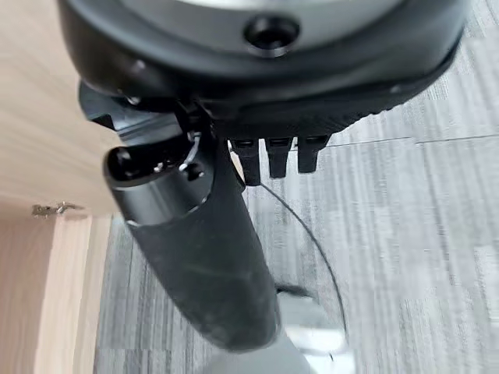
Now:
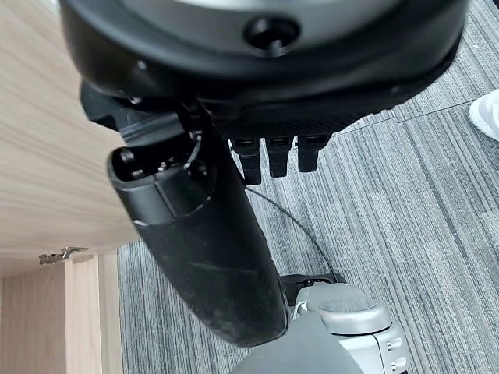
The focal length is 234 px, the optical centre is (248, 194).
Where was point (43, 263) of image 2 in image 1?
[35, 214]
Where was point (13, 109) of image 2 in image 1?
[49, 46]
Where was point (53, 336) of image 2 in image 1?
[32, 289]
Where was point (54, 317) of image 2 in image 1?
[36, 270]
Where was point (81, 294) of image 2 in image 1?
[68, 251]
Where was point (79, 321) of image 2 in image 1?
[61, 278]
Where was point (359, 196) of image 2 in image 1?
[363, 208]
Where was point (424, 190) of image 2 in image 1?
[427, 213]
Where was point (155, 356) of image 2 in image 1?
[132, 325]
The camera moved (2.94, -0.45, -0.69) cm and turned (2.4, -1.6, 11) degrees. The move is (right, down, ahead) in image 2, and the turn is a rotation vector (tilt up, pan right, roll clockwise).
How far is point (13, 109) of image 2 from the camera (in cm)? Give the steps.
Same point in image 1: (49, 46)
Lens distortion: small
Corrected for the turn = (49, 46) rotated by (-2.4, 1.6, -11) degrees = (42, 100)
Shift in x = 42 - 13 = 29 px
Pixels from centre = 42 - 248 = -206 px
Depth = (focal length * move right - pixels from centre * move ahead) / shift = (234 * 2.94 - (-206) * (-0.69)) / 29 = (687.96 - 142.14) / 29 = 545.82 / 29 = 18.8 cm
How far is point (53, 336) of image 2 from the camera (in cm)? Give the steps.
Same point in image 1: (32, 289)
Lens distortion: small
Corrected for the turn = (32, 289) rotated by (-2.4, 1.6, -11) degrees = (62, 337)
Shift in x = 62 - 53 = 9 px, too small to triangulate
Estimated depth: about 57.9 cm
